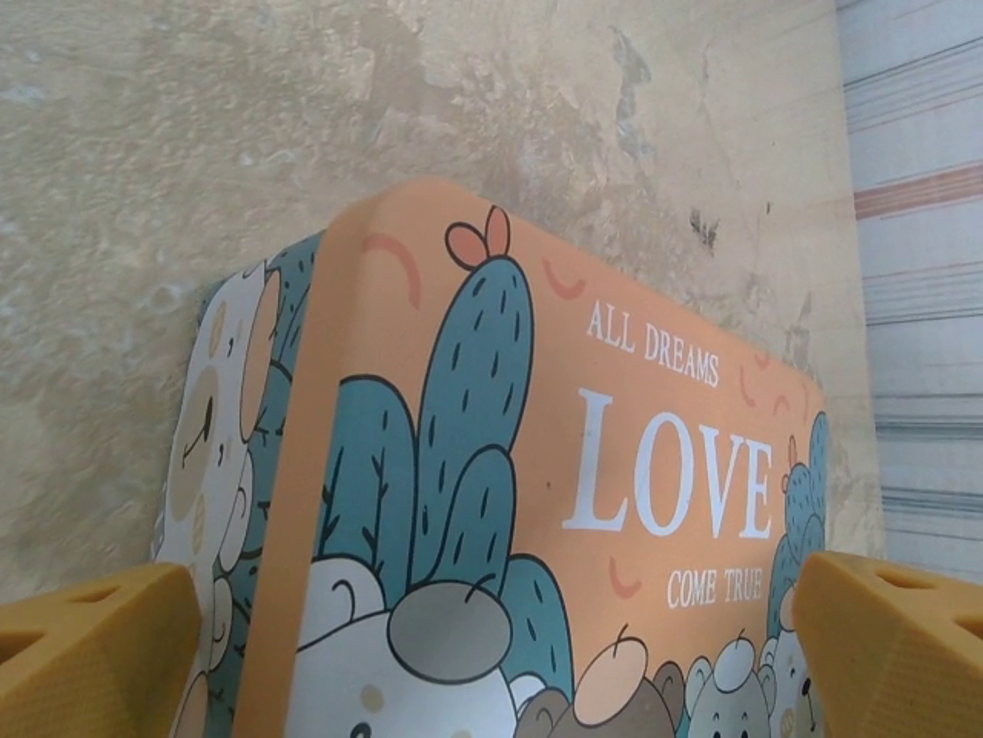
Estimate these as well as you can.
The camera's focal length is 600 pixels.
Which way is the box lid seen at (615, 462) from the gripper, left or right?
right
0.01m forward along the gripper axis — would that still leave it short of the box lid? Reply YES or NO.
YES.
